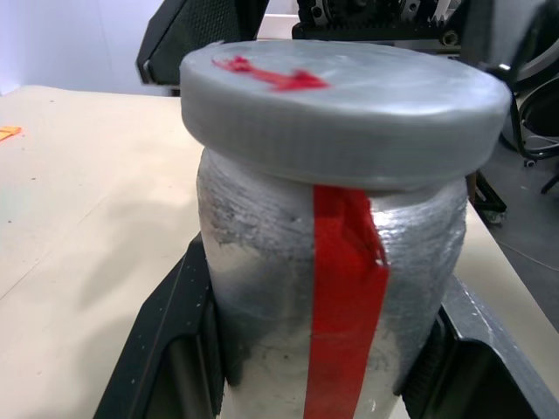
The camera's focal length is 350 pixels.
Does the camera see pixel <215, 267> at a greater distance than pixel <7, 234>?
[1] Yes
[2] No
Answer:
[2]
Quick one: pixel <127, 203> nearer the lens than pixel <457, 241>?
[1] Yes
[2] No
Answer:
[2]
Straight-line distance, pixel <7, 234> to pixel <68, 353>?
[1] 15.2 centimetres
[2] 34.0 centimetres
[3] 22.7 centimetres
Answer:
[1]
Which one is deeper in the image, pixel <68, 353> or pixel <169, 298>?
[1] pixel <169, 298>
[2] pixel <68, 353>
Answer:
[2]
What distance separates pixel <44, 313> from the camera?
[1] 23.2 centimetres
[2] 45.0 centimetres
Answer:
[1]
